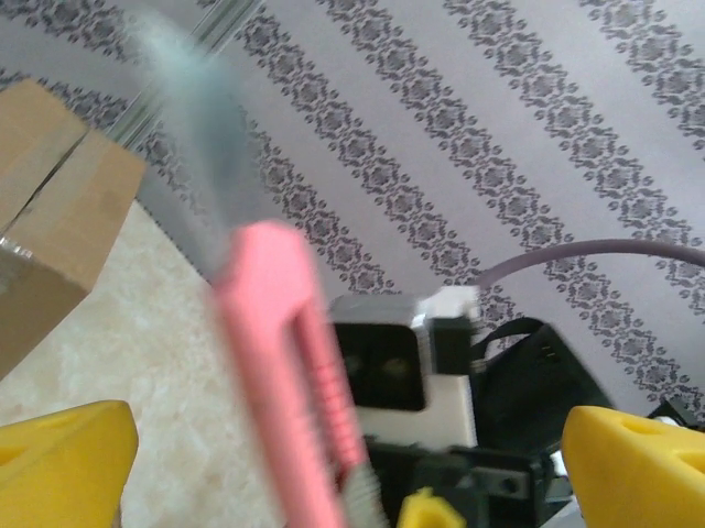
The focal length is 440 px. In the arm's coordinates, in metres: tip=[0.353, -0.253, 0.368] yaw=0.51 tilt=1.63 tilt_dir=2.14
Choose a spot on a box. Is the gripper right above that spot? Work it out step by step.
Box: at (69, 182)
Going straight down, the gripper lands at: (341, 430)
Gap right in the picture ≈ -0.166 m
Gap up in the picture ≈ 0.301 m
Picture right, in the arm's axes = (cos(yaw), sin(yaw)) = (cos(0.51), sin(0.51)) = (0.873, 0.488)
Picture up, in the arm's axes = (-sin(yaw), cos(yaw)) = (-0.488, 0.873)
Move = gap right * picture right + gap up * picture up = -0.166 * (0.873, 0.488) + 0.301 * (-0.488, 0.873) = (-0.292, 0.182) m
Target = tip + move = (0.353, -0.253) + (-0.292, 0.182) = (0.061, -0.071) m
Length of the move = sqrt((-0.292)^2 + 0.182^2) = 0.344 m
Lined up (within 0.02 m)? 0.344 >= 0.02, so no
